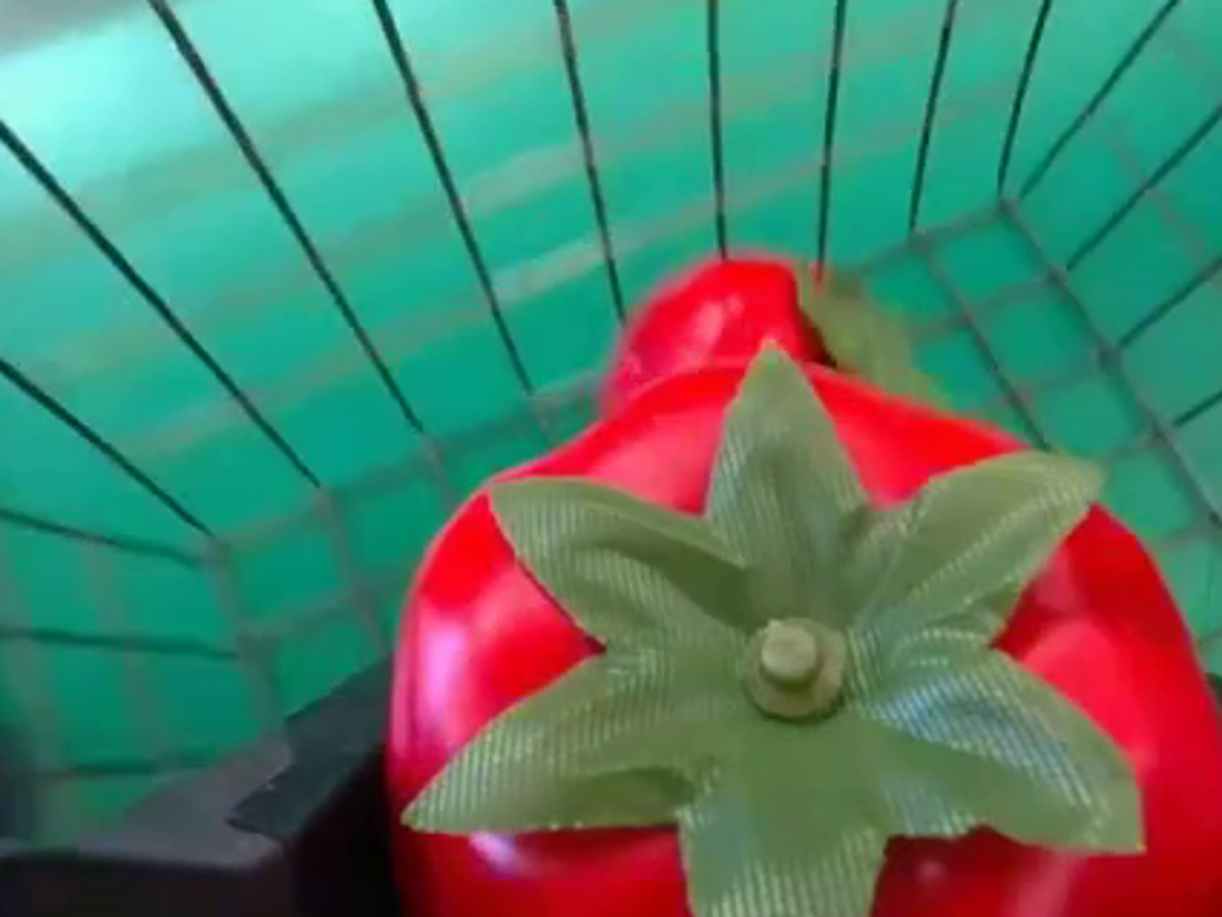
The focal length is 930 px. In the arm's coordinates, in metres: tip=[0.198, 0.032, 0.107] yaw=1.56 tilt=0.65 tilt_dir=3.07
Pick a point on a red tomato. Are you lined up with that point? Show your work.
Red tomato: at (806, 691)
Spot straight below the gripper: (770, 648)
Gap right in the picture: about -0.003 m
Gap up in the picture: about -0.009 m
Picture right, in the arm's axes = (cos(yaw), sin(yaw)) = (cos(1.56), sin(1.56)) = (0.011, 1.000)
Picture up, in the arm's axes = (-sin(yaw), cos(yaw)) = (-1.000, 0.011)
Move = gap right * picture right + gap up * picture up = -0.003 * (0.011, 1.000) + (-0.009) * (-1.000, 0.011) = (0.009, -0.003) m
Target = tip + move = (0.198, 0.032) + (0.009, -0.003) = (0.207, 0.029) m
Distance to move = sqrt(0.009^2 + (-0.003)^2) = 0.009 m
Lined up (within 0.02 m)? 0.009 < 0.02, so yes
